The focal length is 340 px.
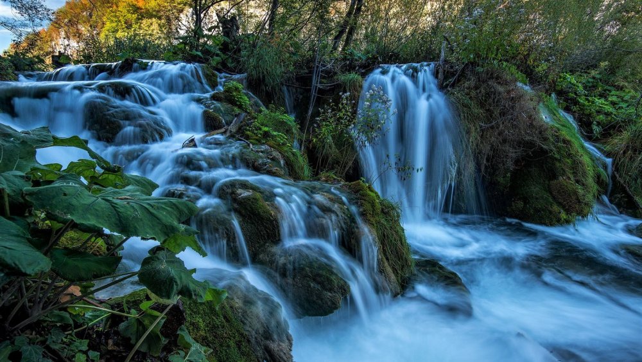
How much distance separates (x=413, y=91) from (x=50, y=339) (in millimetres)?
6978

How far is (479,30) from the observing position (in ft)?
21.3

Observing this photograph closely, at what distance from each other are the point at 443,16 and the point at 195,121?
7.11 meters

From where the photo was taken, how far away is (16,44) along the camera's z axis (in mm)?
8562

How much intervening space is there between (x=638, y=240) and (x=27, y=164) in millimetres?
7540

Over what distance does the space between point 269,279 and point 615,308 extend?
12.4 ft

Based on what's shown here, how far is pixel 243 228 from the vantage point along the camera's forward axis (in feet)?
10.8

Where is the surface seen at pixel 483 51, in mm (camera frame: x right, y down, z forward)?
(3128, -2481, 6480)

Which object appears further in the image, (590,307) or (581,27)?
(581,27)

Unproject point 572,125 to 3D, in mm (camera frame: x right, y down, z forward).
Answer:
(5548, -1230, 7422)

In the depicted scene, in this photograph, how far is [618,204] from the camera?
21.6ft

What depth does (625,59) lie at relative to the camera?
897cm

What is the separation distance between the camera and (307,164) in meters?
5.84

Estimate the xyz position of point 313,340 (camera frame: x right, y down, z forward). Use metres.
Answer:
(-0.06, 1.30, 2.75)

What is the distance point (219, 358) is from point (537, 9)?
8.81 m

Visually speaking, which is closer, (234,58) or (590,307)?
(590,307)

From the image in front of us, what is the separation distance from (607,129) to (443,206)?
15.1 ft

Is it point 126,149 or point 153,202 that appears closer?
point 153,202

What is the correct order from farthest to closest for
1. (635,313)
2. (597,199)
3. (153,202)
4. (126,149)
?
1. (597,199)
2. (126,149)
3. (635,313)
4. (153,202)

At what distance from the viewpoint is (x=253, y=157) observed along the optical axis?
4707 mm

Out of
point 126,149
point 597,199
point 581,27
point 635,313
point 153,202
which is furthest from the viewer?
point 581,27

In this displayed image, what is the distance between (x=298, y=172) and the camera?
5172mm

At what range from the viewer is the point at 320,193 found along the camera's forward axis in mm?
4055
